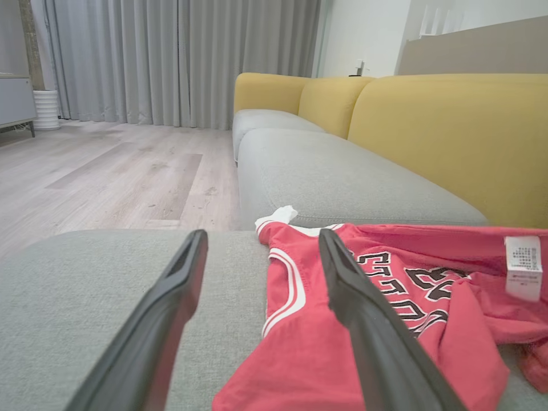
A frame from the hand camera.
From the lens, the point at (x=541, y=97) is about 0.64 m away.
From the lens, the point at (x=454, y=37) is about 1.30 m away.
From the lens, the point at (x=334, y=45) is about 2.70 m away.
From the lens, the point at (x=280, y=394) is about 0.16 m away.
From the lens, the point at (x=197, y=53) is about 3.10 m away.
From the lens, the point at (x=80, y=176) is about 1.53 m away.
